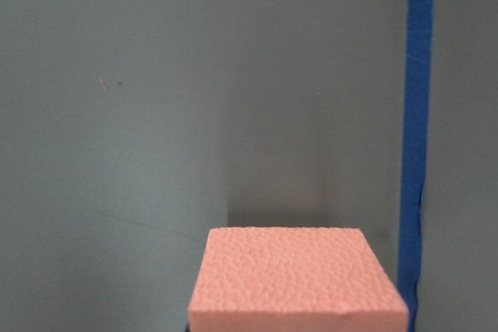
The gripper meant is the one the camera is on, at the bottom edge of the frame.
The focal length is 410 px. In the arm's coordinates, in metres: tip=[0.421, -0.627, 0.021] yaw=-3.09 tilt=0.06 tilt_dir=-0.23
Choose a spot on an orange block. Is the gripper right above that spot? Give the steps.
Orange block: pixel (295, 306)
Going straight down, the gripper lands at: (287, 297)
Error right in the picture ≈ 0.002 m
Error up in the picture ≈ 0.026 m (measured parallel to the ground, though from here the point appears below the landing spot)
Picture right, in the arm's axes = (cos(yaw), sin(yaw)) = (cos(-3.09), sin(-3.09)) = (-0.999, -0.052)
Picture up, in the arm's axes = (-sin(yaw), cos(yaw)) = (0.052, -0.999)
Move = error right × picture right + error up × picture up = 0.002 × (-0.999, -0.052) + 0.026 × (0.052, -0.999) = (-0.001, -0.026) m
New position = tip + move = (0.421, -0.627) + (-0.001, -0.026) = (0.420, -0.653) m
Length of the move = √((-0.001)² + (-0.026)²) = 0.026 m
Lined up (within 0.02 m)? 0.026 ≥ 0.02, so no
